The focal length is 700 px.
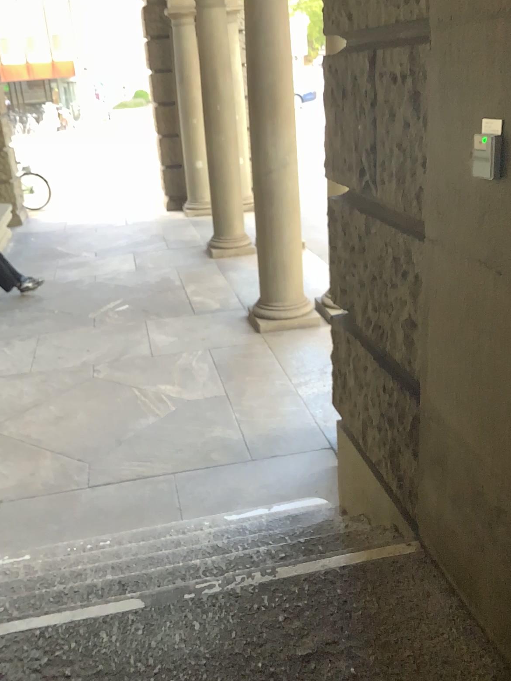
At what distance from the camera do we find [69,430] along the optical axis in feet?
15.7

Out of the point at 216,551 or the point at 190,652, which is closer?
the point at 190,652

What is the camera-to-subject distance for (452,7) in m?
1.54

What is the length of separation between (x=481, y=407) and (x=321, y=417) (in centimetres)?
302

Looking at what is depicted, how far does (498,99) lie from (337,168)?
1.09 m

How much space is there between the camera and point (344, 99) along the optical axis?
2306 mm

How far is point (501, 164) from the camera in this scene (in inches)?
55.5

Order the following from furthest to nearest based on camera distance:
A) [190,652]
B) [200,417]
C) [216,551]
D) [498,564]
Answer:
1. [200,417]
2. [216,551]
3. [190,652]
4. [498,564]

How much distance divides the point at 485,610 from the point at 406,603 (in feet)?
0.73

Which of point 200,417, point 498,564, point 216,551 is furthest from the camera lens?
point 200,417

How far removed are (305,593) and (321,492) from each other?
6.03 ft

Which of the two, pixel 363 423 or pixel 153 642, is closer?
pixel 153 642

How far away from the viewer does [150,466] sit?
4.25 meters

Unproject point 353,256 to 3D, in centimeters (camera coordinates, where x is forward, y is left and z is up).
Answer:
(251, -35, 30)

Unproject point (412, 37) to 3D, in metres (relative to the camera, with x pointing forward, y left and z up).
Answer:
(1.87, -0.42, 0.81)

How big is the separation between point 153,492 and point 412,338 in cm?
228

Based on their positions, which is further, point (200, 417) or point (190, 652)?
point (200, 417)

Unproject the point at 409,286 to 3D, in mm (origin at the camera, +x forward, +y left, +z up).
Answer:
(2119, -466, 165)

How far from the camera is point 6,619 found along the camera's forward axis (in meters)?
2.10

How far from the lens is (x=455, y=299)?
5.72 feet

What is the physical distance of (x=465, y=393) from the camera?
5.75 feet

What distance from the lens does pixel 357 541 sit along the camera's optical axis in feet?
7.90

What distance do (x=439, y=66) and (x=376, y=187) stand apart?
663mm
